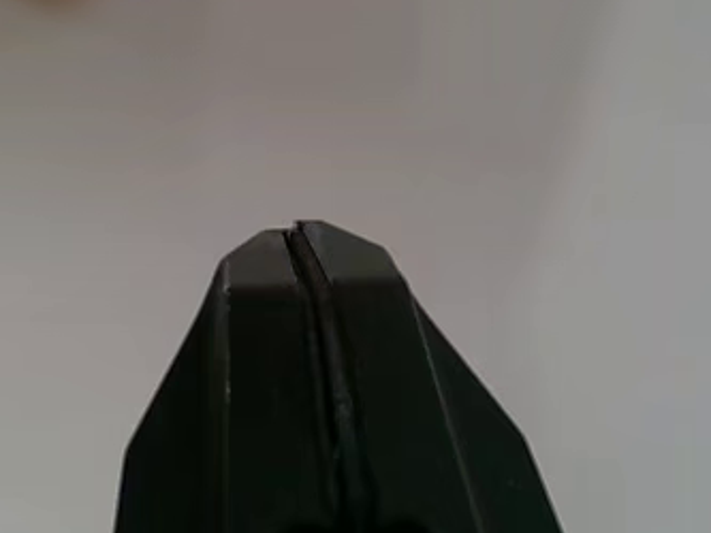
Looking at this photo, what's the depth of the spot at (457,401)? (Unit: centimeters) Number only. 7
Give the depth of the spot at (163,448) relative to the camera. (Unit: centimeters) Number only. 6
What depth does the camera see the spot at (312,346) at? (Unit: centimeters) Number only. 7
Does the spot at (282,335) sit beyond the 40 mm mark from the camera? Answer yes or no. Yes
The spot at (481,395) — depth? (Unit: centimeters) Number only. 7
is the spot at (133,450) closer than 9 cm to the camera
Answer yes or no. Yes
